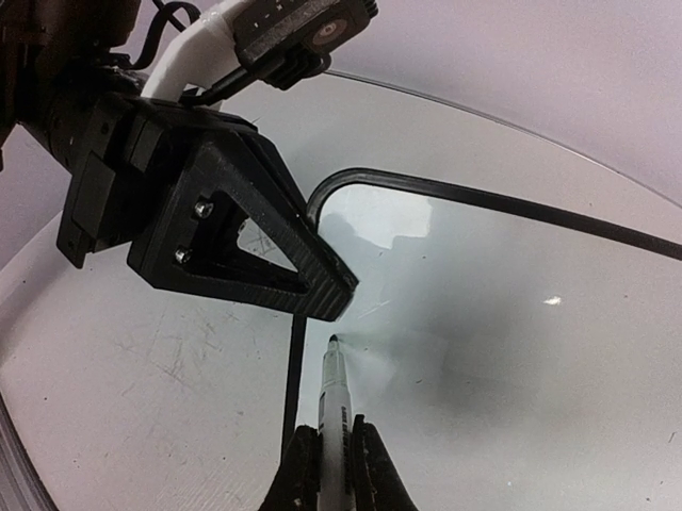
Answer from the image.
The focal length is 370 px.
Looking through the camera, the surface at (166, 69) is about 11.1cm away.
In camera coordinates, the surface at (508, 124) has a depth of 50.2cm.
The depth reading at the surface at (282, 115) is 54.0cm.
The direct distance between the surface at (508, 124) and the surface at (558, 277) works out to 48.9cm.
